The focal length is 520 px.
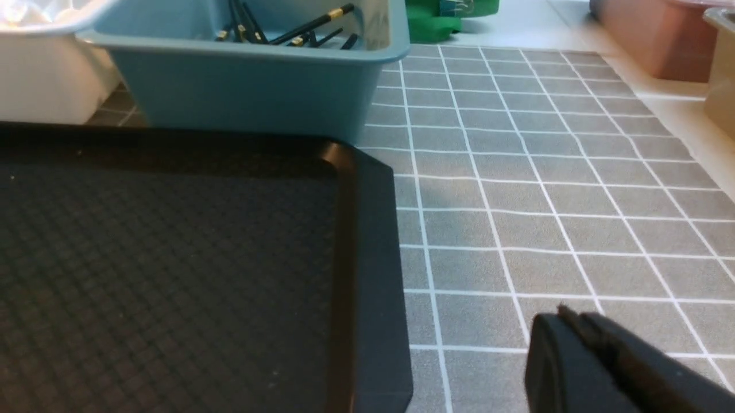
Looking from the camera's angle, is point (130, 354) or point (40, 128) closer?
point (130, 354)

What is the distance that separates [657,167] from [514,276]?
18.6 cm

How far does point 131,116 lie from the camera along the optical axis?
0.445 metres

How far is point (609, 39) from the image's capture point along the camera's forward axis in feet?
2.065

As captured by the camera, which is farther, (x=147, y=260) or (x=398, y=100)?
(x=398, y=100)

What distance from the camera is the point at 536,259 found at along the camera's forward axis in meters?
0.321

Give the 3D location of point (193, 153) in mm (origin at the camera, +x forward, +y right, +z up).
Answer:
(396, -141, 48)

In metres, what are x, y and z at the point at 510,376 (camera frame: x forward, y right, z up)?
(0.255, 0.064, -0.078)

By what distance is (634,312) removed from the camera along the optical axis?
289 mm

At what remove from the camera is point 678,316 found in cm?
28.8

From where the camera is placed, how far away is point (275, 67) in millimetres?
350

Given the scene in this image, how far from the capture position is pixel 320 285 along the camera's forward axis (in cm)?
29.6

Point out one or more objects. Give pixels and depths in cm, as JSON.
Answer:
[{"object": "grey table", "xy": [545, 201], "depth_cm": 36.9}, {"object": "black tray", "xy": [171, 257], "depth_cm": 31.2}]

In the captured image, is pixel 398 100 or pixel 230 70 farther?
pixel 398 100

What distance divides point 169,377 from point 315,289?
0.086 metres

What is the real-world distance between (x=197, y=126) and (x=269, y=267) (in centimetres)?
15.4

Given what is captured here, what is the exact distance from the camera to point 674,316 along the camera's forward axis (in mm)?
288

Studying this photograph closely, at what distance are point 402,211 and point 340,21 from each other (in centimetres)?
31.8
